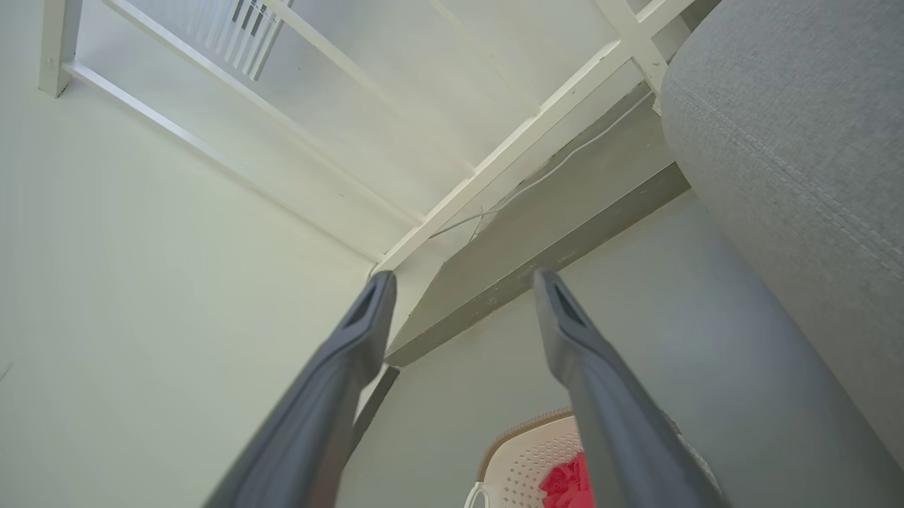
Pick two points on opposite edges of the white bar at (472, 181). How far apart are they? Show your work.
Real span ≈ 76.2 cm
Opposite edges: (376, 268), (624, 46)
Span in the image = √((624 − 376)² + (268 − 46)²) = 333 px
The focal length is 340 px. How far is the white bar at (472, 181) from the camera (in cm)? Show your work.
Depth = focal length × real span / span in the image = 340 × 76.2 / 333 = 77.8 cm
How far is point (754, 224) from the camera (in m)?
0.234
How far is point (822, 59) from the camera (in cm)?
18.8
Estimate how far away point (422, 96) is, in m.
0.872
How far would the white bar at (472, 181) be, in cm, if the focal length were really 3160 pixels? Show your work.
Depth = focal length × real span / span in the image = 3160 × 76.2 / 333 = 723.1 cm
